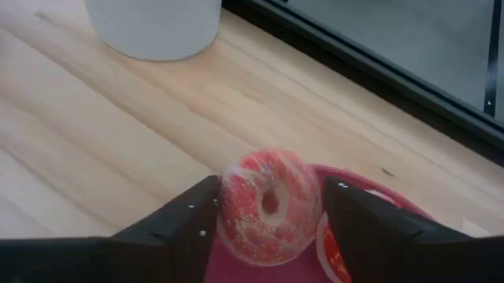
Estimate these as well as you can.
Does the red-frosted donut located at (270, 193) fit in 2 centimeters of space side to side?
no
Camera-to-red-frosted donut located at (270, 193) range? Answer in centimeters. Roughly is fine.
11
